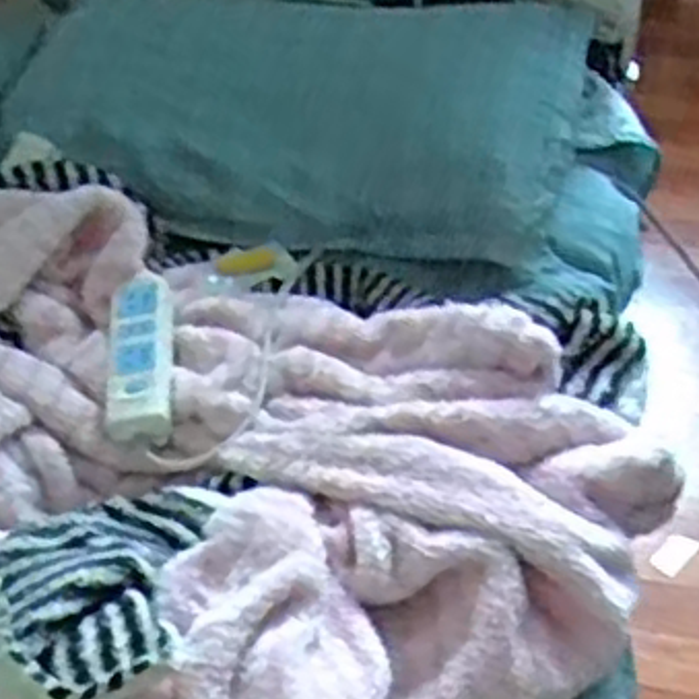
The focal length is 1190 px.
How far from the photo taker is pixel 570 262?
3.835 feet

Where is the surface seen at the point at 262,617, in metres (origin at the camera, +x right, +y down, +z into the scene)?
(-0.058, 0.176, 0.797)

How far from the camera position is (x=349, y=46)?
1.20m

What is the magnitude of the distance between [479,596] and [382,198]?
433 mm

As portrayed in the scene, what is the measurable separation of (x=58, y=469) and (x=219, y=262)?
0.29 m

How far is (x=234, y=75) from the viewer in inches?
46.28

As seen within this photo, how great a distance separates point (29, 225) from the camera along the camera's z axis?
102.4 centimetres

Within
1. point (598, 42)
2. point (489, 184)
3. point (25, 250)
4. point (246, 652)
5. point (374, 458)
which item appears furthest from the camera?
point (598, 42)

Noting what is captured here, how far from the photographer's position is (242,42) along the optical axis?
1.19 m

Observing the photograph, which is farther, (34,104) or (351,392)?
(34,104)

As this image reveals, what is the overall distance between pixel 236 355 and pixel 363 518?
196 mm

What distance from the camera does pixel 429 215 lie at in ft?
3.73

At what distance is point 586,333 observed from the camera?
1.05 meters

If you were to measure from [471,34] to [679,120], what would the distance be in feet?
3.14

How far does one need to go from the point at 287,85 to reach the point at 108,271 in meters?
0.27

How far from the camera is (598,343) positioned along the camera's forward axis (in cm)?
106.1

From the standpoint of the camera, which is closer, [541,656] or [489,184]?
[541,656]

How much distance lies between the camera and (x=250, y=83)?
116.9 centimetres

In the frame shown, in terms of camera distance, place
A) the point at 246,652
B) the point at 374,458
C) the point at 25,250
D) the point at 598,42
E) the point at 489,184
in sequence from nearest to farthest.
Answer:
the point at 246,652
the point at 374,458
the point at 25,250
the point at 489,184
the point at 598,42

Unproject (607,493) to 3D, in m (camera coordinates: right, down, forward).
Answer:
(0.200, 0.111, 0.951)

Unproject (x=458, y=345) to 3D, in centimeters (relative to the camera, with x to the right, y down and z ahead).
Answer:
(8.7, -0.4, 96.0)

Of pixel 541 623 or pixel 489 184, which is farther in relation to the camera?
pixel 489 184

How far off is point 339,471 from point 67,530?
0.21m
